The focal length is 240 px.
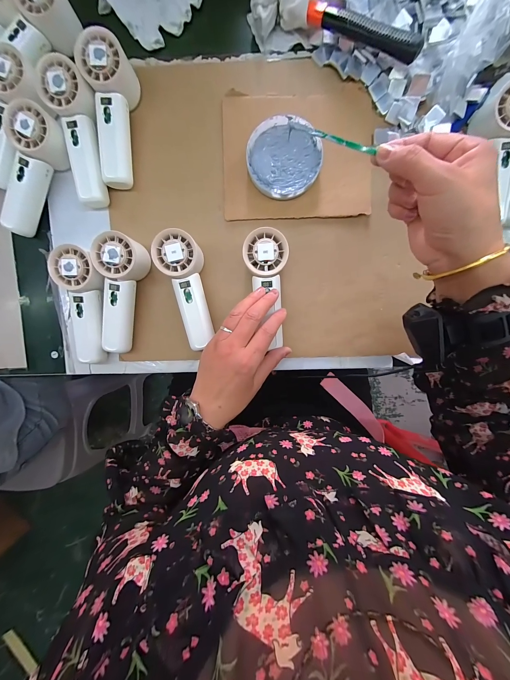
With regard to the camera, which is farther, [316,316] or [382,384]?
[382,384]

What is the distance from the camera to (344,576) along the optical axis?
153mm

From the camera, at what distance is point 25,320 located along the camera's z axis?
0.371m

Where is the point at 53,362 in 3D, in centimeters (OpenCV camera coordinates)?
(-30.7, 3.4, 36.7)

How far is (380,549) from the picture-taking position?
0.172 m

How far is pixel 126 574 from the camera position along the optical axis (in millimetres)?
182

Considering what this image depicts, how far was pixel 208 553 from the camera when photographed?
0.527 feet

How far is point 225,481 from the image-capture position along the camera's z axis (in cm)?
22.0

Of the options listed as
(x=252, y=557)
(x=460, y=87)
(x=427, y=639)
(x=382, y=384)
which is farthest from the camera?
(x=382, y=384)

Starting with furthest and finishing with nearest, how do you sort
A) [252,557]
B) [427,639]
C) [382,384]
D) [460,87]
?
[382,384], [460,87], [252,557], [427,639]

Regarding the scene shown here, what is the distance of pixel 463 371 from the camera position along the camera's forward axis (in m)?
0.271

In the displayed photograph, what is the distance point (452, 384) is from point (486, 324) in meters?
0.090

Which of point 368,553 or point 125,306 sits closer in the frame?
point 368,553

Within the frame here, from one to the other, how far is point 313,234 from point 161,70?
311mm

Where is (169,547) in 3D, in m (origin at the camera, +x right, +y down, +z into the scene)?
(-0.065, 0.158, 0.182)

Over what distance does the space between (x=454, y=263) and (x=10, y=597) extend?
2.181 metres

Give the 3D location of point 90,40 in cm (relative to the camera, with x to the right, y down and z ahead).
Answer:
(-19.6, -35.6, 28.6)

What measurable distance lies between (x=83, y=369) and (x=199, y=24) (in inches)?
20.74

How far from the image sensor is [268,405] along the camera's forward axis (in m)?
0.450

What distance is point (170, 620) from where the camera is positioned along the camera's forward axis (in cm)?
14.4

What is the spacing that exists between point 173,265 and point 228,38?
34.3 cm

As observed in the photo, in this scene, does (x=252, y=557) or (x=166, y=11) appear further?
(x=166, y=11)

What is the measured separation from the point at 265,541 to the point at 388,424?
110.6 centimetres
